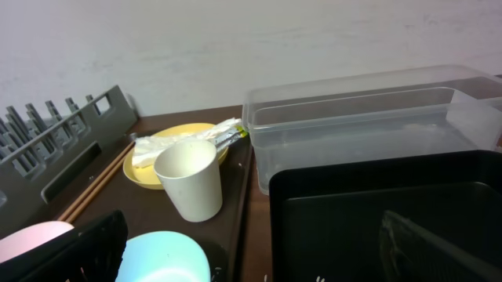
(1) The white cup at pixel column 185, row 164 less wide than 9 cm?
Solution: Yes.
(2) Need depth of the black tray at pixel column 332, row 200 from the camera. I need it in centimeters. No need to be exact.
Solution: 32 cm.
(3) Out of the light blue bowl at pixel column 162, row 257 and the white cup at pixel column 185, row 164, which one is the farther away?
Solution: The white cup.
